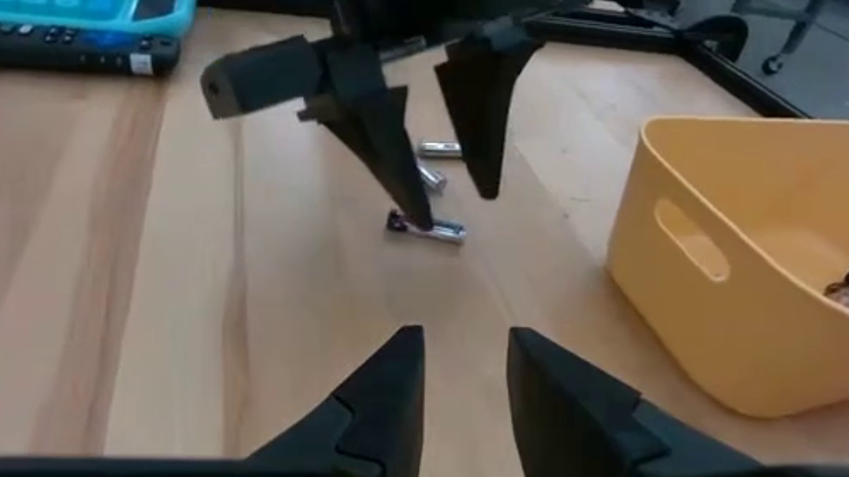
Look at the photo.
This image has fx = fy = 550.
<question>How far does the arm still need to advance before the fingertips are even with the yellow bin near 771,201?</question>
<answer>approx. 23.5 centimetres</answer>
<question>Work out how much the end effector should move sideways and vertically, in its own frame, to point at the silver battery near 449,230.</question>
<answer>0.8 centimetres to the right; 4.2 centimetres down</answer>
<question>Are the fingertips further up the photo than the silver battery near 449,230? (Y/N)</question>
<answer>N</answer>
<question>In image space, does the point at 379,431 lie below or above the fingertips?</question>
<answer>below</answer>
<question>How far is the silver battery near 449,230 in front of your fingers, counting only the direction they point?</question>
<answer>approx. 19.1 centimetres</answer>
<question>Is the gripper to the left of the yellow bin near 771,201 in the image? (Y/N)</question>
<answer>Y</answer>
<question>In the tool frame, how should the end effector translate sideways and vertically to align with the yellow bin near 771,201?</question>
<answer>21.1 centimetres to the right; 3.8 centimetres down</answer>
